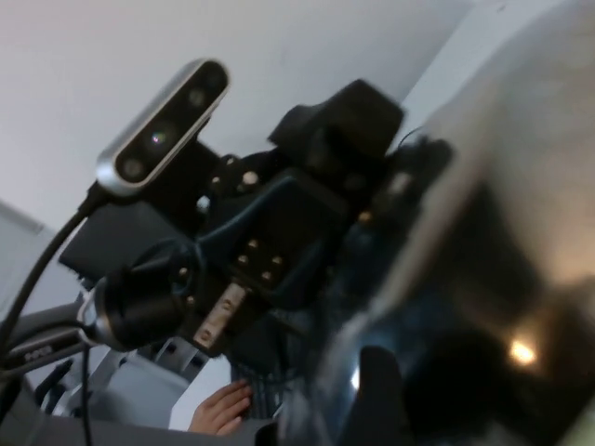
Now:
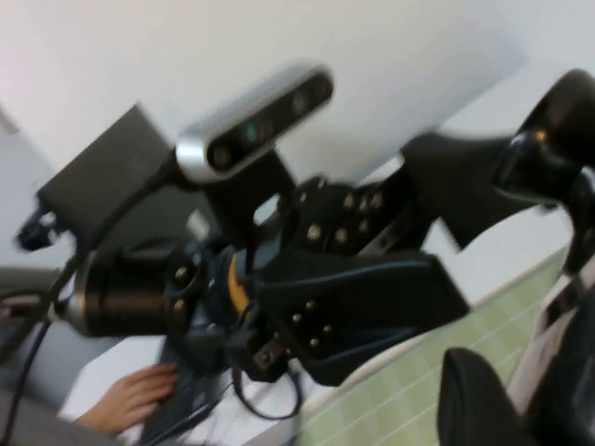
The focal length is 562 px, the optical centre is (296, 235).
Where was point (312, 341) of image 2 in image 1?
moved
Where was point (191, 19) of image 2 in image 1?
[158, 58]
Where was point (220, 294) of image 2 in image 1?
moved
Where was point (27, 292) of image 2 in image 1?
[60, 327]
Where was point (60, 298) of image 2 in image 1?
[88, 324]
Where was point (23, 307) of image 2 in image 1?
[60, 340]
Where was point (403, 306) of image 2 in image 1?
moved
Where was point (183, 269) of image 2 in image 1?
moved
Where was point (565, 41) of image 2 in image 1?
out of view
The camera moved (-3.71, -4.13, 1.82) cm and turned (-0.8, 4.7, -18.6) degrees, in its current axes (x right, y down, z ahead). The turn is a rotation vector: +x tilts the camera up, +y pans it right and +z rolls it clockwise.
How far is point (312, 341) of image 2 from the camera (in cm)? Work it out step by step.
Same point in image 1: it moved, so can't triangulate
Depth by eye: about 20.9 cm
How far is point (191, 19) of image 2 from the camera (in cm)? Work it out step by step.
Same point in image 1: (158, 58)
Lens distortion: small
With the camera's turn undone = (158, 58) rotated by (0.8, -4.7, 18.6) degrees = (175, 3)
Parallax in x = 175 - 191 = -16 px
Pixels from centre = 175 - 296 = -121 px
Depth = (focal length * move right - pixels from centre * move ahead) / parallax = (562 * (-3.71) - (-121) * 1.82) / (-16) = (-2085.02 - (-220.22)) / (-16) = -1864.8 / (-16) = 116.5 cm
